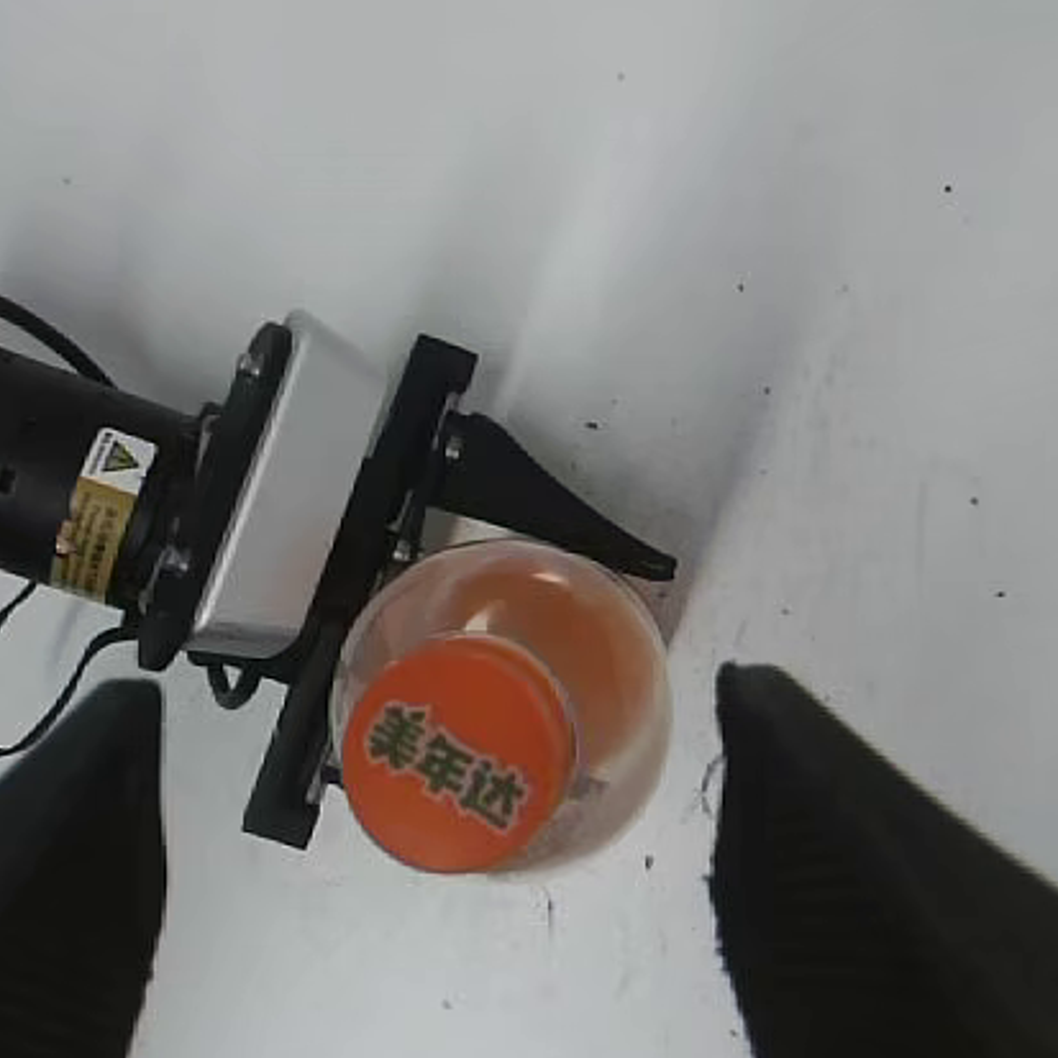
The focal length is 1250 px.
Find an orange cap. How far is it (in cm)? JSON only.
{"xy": [459, 749], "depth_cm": 16.9}
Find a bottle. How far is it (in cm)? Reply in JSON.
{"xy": [500, 687], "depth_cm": 17.0}
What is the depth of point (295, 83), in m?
0.419
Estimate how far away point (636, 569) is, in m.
0.359
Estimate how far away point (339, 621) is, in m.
0.320
